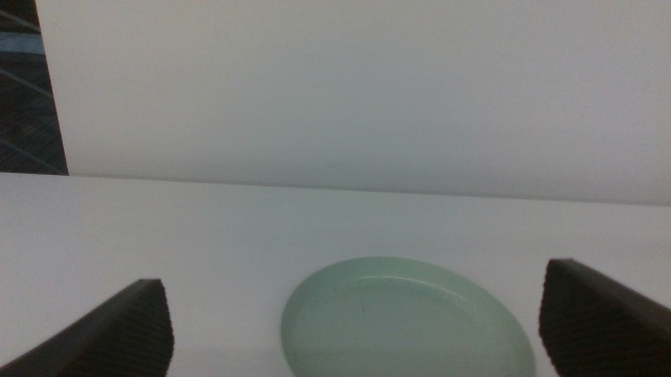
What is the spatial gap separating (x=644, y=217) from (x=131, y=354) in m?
0.648

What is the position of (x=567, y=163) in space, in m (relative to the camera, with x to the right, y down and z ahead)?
(0.299, -0.036, 0.628)

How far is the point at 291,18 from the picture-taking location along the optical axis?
1.719ft

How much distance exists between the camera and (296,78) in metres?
0.555

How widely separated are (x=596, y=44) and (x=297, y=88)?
1.157 ft

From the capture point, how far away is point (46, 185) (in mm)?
539

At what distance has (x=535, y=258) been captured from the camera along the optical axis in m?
0.478

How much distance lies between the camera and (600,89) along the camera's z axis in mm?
582

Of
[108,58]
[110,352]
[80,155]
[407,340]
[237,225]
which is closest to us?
[110,352]

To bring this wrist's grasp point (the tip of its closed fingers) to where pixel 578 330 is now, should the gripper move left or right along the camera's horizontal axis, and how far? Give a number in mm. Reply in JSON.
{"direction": "right", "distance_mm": 38}

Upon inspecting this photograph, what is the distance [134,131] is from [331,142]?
23.8 centimetres

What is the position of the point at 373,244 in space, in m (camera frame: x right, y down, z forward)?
(0.033, 0.054, 0.478)

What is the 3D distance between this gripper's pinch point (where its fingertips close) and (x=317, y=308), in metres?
0.274

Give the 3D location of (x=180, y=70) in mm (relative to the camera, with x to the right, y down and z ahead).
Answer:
(-183, -138, 544)

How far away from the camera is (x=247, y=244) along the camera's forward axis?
1.503ft

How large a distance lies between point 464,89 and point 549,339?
514 mm

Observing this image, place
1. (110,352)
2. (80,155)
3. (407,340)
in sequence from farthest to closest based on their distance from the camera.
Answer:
1. (80,155)
2. (407,340)
3. (110,352)

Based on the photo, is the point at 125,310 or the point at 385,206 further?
the point at 385,206

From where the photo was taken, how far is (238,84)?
0.555 m

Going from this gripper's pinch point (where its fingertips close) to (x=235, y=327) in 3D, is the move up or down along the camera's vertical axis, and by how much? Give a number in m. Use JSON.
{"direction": "down", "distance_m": 0.074}

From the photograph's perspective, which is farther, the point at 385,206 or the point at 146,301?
the point at 385,206

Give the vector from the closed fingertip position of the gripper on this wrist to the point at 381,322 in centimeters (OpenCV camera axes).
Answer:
(2.8, 7.5, 25.7)

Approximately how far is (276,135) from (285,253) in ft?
0.627

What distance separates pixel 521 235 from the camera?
52.1cm

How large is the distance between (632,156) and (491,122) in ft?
0.664

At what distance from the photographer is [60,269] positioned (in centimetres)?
40.3
